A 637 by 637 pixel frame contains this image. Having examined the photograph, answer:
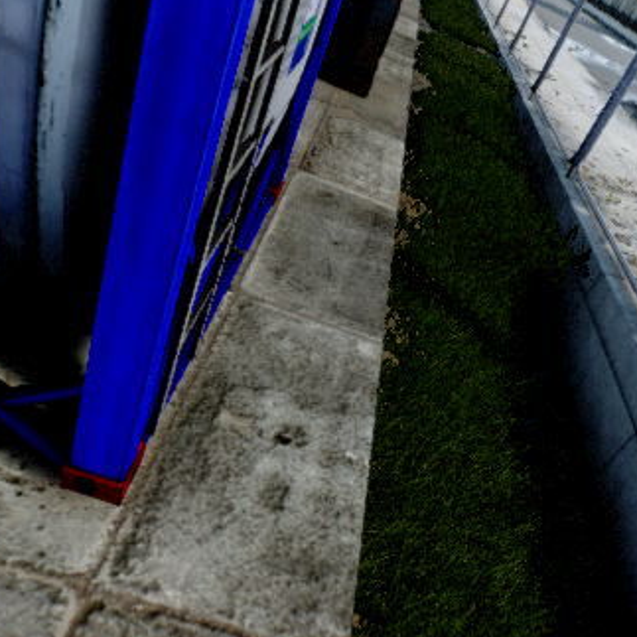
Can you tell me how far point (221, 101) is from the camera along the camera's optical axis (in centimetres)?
156

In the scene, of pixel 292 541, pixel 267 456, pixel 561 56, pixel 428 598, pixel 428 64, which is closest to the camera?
pixel 292 541

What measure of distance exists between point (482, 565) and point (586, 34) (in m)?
32.2

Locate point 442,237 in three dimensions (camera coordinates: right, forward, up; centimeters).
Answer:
(121, 601, 78)

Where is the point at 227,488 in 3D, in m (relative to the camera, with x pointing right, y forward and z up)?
(-0.36, 2.62, -0.69)

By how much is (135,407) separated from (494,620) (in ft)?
7.50

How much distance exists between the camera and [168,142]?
1.58 meters

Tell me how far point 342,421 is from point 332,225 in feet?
6.54

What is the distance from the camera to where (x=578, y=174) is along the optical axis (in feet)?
24.7

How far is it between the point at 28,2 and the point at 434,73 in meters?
9.54

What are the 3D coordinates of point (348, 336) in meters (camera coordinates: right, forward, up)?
(0.18, 3.70, -0.10)

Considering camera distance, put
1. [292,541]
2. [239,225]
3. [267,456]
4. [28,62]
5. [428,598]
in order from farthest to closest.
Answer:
[239,225] > [428,598] > [267,456] > [292,541] > [28,62]

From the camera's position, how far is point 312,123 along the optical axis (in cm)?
631

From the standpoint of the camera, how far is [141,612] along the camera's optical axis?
84.0 inches

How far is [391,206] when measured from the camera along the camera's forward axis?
5.37 meters

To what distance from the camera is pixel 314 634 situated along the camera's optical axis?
2.26 metres

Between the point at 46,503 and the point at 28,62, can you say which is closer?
the point at 28,62

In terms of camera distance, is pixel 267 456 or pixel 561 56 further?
pixel 561 56

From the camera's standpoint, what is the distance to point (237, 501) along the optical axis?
2581 mm

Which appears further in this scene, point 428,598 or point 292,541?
point 428,598

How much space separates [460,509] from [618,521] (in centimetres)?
139

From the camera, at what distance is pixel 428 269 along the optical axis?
18.1ft

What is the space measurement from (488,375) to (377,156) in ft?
8.09
